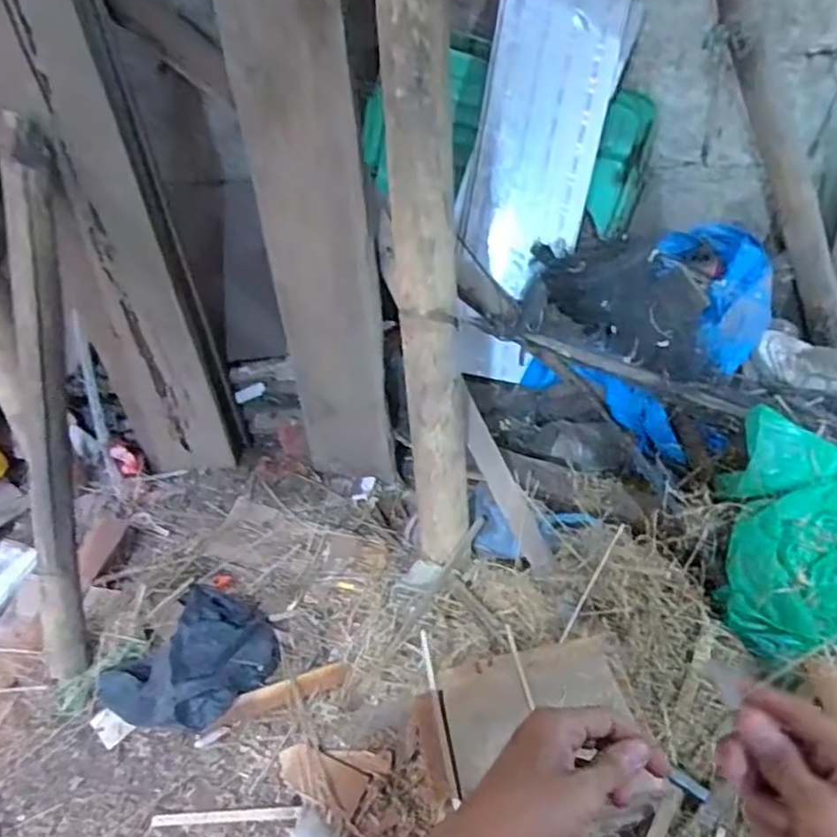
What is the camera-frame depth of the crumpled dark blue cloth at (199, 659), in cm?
99.3
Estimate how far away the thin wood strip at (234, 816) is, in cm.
87.8
